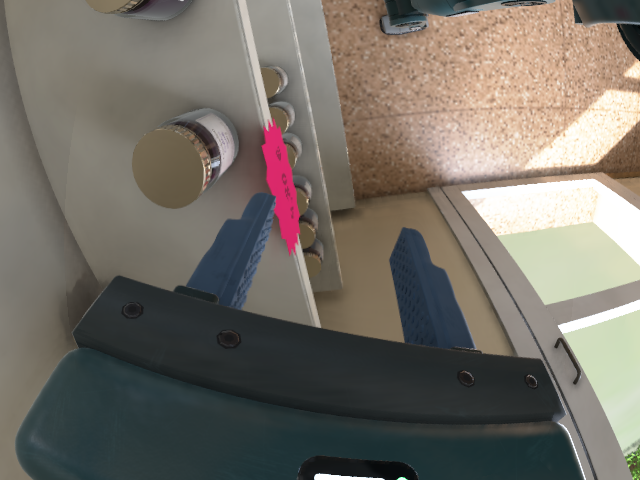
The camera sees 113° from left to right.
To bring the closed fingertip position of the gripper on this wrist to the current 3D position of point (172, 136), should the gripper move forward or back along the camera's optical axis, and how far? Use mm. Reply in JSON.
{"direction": "forward", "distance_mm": 62}

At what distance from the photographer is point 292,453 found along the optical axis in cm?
4.1

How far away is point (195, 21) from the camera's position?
0.241 m

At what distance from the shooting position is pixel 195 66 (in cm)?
26.4

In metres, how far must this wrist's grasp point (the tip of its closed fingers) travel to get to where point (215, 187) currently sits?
0.219

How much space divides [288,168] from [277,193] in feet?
0.251

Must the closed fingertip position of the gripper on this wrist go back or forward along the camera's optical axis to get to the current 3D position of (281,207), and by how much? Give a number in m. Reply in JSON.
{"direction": "forward", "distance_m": 0.168}

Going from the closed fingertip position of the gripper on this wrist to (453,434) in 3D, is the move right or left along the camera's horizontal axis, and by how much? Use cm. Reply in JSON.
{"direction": "right", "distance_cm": 1.7}

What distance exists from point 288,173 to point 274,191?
3.14 inches

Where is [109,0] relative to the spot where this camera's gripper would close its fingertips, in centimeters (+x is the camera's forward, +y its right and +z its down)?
(0.5, -16.2, -17.1)

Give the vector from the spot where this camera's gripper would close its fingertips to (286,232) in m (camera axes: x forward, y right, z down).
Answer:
(0.177, -0.041, -0.002)

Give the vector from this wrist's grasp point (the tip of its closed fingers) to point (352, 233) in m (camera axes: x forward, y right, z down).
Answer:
(1.104, 0.119, -0.020)

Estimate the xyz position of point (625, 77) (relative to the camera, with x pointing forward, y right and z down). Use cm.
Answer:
(102.4, 162.4, -86.4)

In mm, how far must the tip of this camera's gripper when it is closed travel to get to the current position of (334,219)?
1236

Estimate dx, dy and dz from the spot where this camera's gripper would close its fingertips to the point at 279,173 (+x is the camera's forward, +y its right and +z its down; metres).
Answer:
(0.176, -0.049, -0.063)

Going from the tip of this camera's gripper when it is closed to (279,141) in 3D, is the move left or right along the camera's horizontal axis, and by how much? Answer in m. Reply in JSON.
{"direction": "left", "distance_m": 0.052}

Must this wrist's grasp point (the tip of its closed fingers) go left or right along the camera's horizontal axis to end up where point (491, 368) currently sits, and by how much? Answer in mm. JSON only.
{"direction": "right", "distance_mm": 33}

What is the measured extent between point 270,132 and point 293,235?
0.116 metres

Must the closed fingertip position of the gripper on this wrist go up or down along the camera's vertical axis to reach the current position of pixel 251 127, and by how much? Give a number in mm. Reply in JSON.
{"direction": "up", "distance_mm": 103}

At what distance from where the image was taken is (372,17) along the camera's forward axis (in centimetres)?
109.0
